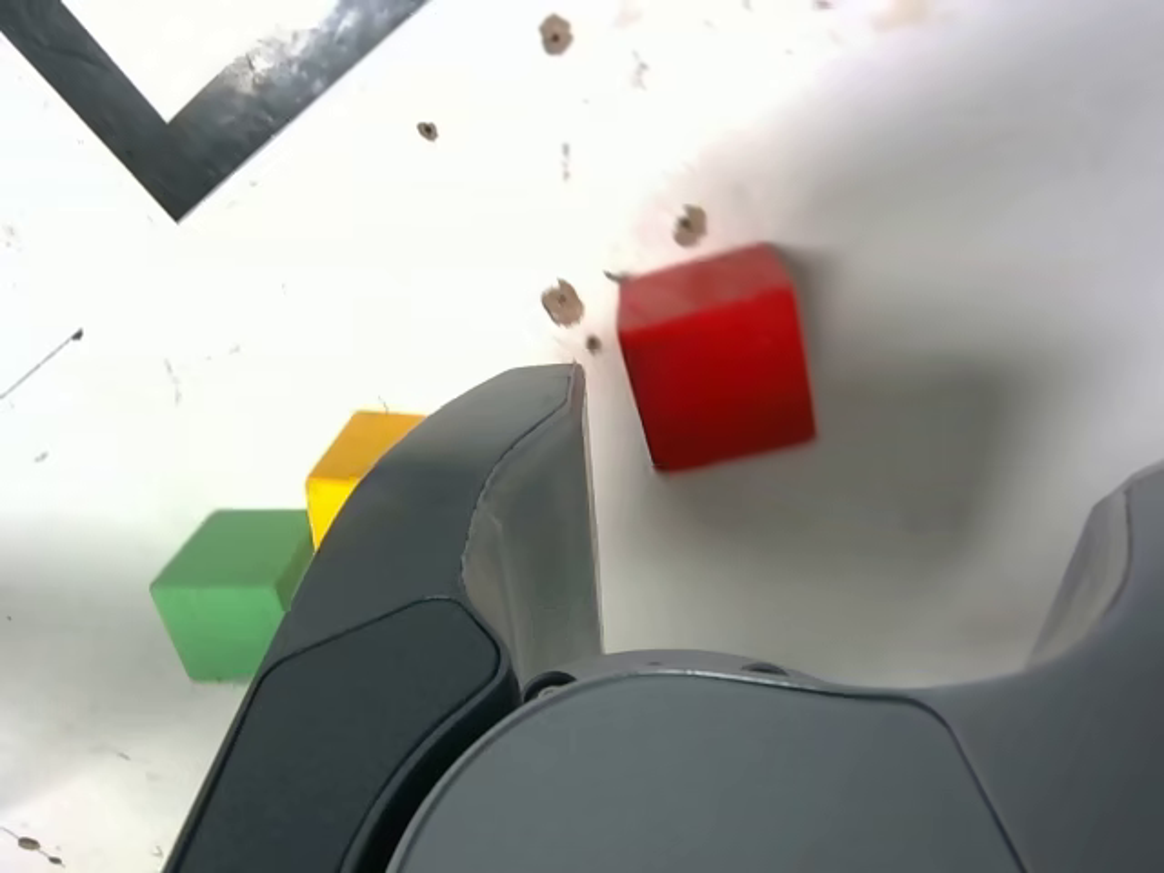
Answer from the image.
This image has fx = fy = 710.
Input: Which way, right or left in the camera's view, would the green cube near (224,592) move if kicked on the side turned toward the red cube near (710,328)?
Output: left
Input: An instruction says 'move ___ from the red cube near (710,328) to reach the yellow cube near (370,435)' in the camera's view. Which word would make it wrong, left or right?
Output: right
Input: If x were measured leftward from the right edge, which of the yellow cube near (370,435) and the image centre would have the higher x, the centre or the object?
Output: the object
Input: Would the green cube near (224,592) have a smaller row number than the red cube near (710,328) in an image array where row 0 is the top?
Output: no
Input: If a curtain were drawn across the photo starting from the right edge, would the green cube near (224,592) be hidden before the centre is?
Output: no
